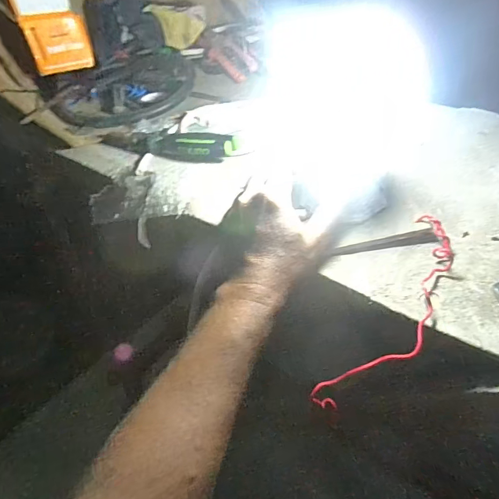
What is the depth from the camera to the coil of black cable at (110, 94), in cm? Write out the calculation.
Edges: (44, 106), (195, 63)
Real span parallel to the image plane ≈ 24.2 cm
Apparent span = sqrt((195 - 44)^2 + (106 - 63)^2) = 157 px
Focal length ≈ 390 px
Distance = focal length * real span / apparent span = 390 * 24.2 / 157 = 60.1 cm
